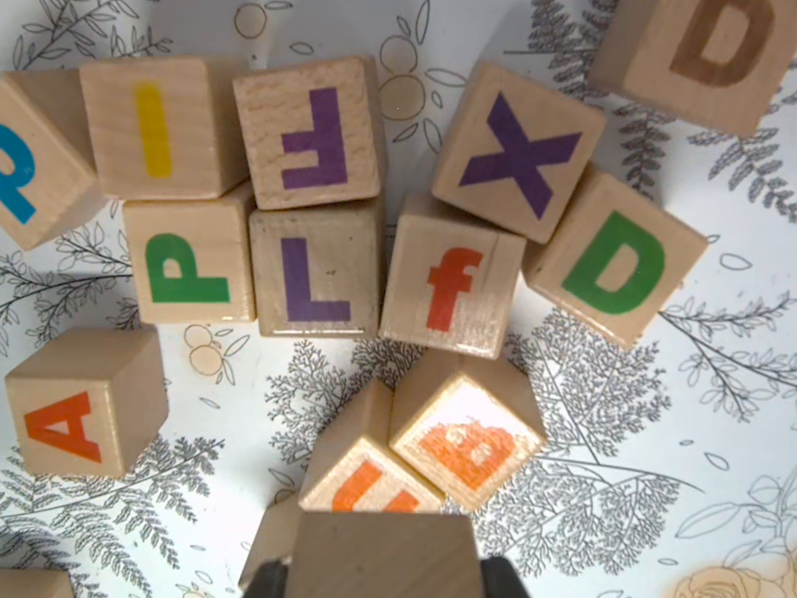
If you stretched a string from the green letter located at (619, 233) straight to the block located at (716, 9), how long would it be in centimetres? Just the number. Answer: 4.5
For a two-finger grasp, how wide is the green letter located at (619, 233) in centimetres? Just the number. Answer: 1.7
